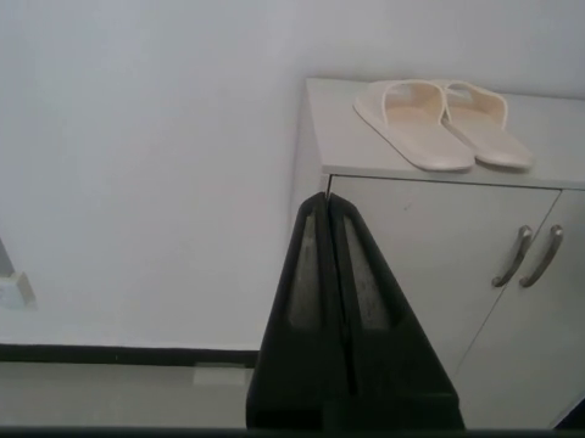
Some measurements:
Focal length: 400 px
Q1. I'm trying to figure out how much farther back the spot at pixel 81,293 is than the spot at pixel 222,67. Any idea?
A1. 8 inches.

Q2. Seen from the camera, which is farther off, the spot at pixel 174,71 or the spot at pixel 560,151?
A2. The spot at pixel 174,71.

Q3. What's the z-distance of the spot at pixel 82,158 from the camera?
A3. 22 inches.

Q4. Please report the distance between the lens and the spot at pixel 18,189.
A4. 23 inches.

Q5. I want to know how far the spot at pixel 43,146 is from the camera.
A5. 21 inches.

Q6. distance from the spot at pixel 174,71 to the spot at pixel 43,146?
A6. 9 inches.

